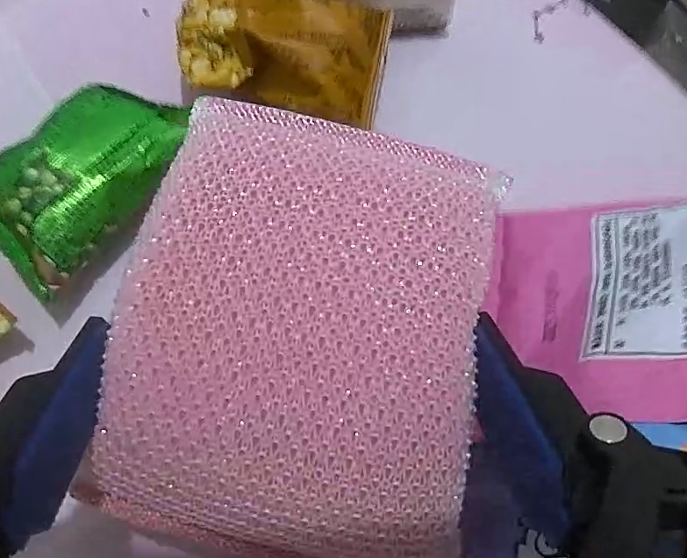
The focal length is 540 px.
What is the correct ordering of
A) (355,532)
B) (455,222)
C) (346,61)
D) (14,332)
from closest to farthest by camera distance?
(355,532)
(455,222)
(14,332)
(346,61)

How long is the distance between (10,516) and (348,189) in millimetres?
98

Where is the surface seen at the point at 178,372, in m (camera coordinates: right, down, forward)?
(-0.035, 0.021, 0.111)

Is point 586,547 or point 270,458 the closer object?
point 586,547

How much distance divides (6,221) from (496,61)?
0.210 meters

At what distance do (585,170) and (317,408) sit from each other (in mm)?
161

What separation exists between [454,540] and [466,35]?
0.213 m

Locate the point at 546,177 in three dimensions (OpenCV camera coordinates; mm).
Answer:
(81, -38, 201)

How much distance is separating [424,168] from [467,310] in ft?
0.123

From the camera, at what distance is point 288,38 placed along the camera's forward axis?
0.557 feet

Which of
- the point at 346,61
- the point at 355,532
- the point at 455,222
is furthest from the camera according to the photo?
the point at 346,61

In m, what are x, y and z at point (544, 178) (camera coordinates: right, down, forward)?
(0.080, -0.037, 0.201)

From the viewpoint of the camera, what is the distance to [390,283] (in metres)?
0.118

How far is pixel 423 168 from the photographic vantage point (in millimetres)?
131

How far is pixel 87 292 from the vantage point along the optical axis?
0.155 meters

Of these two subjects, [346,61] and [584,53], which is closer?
[346,61]

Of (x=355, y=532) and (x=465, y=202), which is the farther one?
(x=465, y=202)

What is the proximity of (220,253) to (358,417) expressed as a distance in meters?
0.048

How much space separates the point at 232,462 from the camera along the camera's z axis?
0.346ft

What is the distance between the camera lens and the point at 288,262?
0.394 ft

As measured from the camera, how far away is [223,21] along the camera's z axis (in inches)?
6.82

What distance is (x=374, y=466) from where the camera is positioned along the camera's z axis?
0.343 ft

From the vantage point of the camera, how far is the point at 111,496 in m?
0.099
